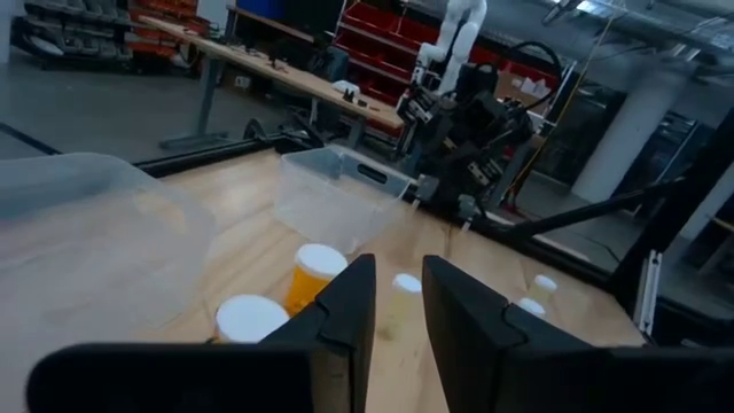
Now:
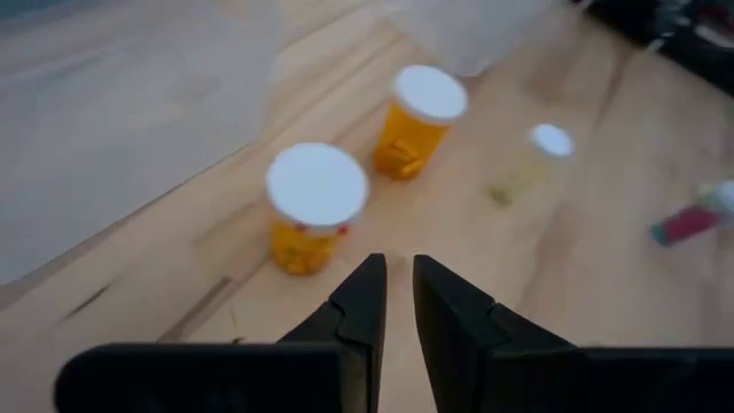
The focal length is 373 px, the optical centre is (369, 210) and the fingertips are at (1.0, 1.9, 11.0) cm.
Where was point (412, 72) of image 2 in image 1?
[307, 247]
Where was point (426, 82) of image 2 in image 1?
[319, 252]
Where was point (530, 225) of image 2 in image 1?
[413, 353]
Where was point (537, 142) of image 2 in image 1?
[399, 285]
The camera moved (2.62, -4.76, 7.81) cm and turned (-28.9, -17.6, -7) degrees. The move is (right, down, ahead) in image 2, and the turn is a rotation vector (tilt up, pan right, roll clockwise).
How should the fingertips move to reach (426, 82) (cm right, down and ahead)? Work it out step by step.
Same point in image 1: (319, 252)
Lens distortion: small, but there's too little parallax to triangulate reliably
Estimated depth: about 22.2 cm
Right of the camera = (x - centre x) * depth / focal length = (426 - 369) * 22.2 / 373 = 3.4 cm
Down from the camera = (y - centre y) * depth / focal length = (82 - 210) * 22.2 / 373 = -7.6 cm
From the fingertips = (right, down, depth) - fingertips = (3.4, -7.6, 22.2) - (1.0, 1.9, 11.0) = (2.4, -9.5, 11.2) cm
Would the fingertips close on that exact spot? no
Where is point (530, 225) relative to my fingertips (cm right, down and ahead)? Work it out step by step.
Same point in image 1: (413, 353)
Lens distortion: small
Without the rotation = (413, 353) rotated by (28.9, 17.6, 7) degrees = (526, 172)
Shift in y = 172 - 225 = -53 px
Pixels from centre = 172 - 210 = -38 px
Depth = (focal length * move down - pixels from centre * move ahead) / shift = (373 * (-4.76) - (-38) * 7.81) / (-53) = (-1775.48 - (-296.78)) / (-53) = -1478.7 / (-53) = 27.9 cm
Right of the camera = (x - centre x) * depth / focal length = (530 - 369) * 27.9 / 373 = 12.0 cm
Down from the camera = (y - centre y) * depth / focal length = (225 - 210) * 27.9 / 373 = 1.1 cm
From the fingertips = (right, down, depth) - fingertips = (12.0, 1.1, 27.9) - (1.0, 1.9, 11.0) = (11.0, -0.8, 16.9) cm
Would the fingertips close on that exact spot? no
